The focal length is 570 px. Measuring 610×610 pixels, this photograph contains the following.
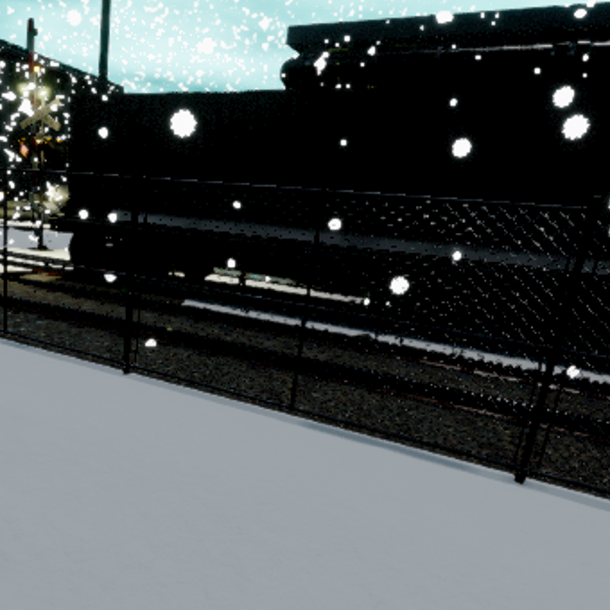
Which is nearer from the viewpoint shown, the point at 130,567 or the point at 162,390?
the point at 130,567

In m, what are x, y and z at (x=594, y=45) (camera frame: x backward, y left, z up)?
(-24.38, -10.06, 9.00)

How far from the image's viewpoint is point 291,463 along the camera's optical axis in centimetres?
454

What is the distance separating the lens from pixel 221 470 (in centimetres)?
413

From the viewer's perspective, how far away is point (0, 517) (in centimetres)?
340

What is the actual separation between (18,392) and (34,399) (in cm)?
27

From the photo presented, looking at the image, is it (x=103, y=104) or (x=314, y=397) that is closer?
(x=314, y=397)

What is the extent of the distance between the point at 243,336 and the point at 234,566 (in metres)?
5.86

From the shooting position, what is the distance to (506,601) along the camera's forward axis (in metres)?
3.12

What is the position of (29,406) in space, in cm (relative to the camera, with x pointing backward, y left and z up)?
(-484, 252, -93)

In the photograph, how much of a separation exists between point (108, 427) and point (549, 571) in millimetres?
3366

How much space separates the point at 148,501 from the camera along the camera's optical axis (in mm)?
3606

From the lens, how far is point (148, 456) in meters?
4.17

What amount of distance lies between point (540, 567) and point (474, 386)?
164 inches

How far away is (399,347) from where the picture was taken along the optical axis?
28.3 ft

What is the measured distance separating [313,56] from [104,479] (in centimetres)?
2707

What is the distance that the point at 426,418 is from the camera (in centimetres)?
594

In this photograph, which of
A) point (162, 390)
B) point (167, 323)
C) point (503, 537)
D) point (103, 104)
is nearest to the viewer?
point (503, 537)

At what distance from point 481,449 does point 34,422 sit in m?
3.98

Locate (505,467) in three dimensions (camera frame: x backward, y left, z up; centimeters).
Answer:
(-515, -168, -144)

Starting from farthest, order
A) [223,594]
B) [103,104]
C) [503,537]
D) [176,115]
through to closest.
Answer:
[103,104] → [503,537] → [223,594] → [176,115]

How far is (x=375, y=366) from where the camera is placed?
316 inches

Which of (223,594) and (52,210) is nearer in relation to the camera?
(223,594)
